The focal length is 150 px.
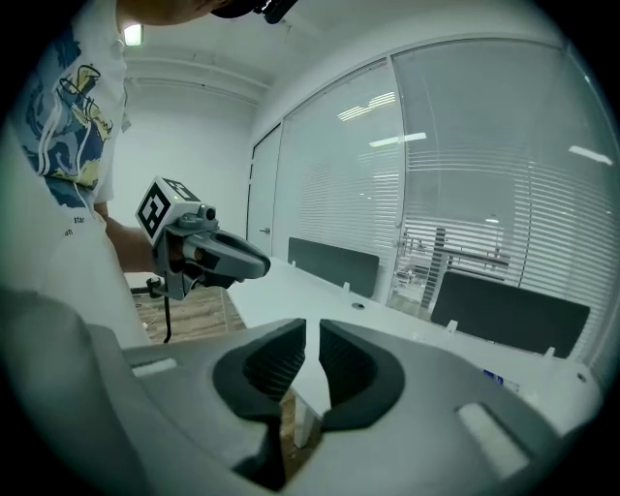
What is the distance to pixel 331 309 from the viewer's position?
2.091 ft

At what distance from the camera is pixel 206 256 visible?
0.473 ft

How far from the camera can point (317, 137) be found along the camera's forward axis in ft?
3.290

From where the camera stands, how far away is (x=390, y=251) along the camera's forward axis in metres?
0.665

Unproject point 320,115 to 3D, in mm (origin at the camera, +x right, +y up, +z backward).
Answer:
(78, 1079, -965)

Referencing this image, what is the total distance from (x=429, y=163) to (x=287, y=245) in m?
1.185

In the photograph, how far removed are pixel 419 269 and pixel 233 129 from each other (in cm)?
309.5

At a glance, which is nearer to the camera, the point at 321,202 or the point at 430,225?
the point at 430,225

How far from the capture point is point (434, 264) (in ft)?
1.714

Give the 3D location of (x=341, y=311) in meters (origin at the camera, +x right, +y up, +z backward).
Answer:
(0.140, -0.294, -0.626)

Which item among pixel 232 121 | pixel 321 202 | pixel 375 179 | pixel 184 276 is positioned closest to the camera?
pixel 184 276

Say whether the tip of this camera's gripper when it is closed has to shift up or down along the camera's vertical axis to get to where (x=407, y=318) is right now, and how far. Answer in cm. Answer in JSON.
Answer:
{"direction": "down", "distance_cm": 27.1}

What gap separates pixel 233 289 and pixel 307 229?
2.187 feet

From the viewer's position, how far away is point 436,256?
517 millimetres

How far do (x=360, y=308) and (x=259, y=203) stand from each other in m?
1.737

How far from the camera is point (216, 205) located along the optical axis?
2004 millimetres

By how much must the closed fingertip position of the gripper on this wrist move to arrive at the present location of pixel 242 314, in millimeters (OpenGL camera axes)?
(-272, -224, -432)

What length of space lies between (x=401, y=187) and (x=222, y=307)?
216.9cm

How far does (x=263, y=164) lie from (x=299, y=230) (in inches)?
47.85

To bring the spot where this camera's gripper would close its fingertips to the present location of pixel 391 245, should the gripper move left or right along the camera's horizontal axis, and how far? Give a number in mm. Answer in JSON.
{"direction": "right", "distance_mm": 405}

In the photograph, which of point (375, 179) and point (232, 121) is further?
point (232, 121)

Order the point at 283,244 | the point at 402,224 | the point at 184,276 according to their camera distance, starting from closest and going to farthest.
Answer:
the point at 184,276
the point at 402,224
the point at 283,244

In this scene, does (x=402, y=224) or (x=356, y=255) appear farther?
(x=356, y=255)

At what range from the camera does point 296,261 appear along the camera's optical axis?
3.896 ft

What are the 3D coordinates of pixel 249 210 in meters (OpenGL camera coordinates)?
(-0.951, 0.563, -2.144)

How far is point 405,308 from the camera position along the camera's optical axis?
606mm

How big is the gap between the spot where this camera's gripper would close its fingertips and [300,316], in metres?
0.525
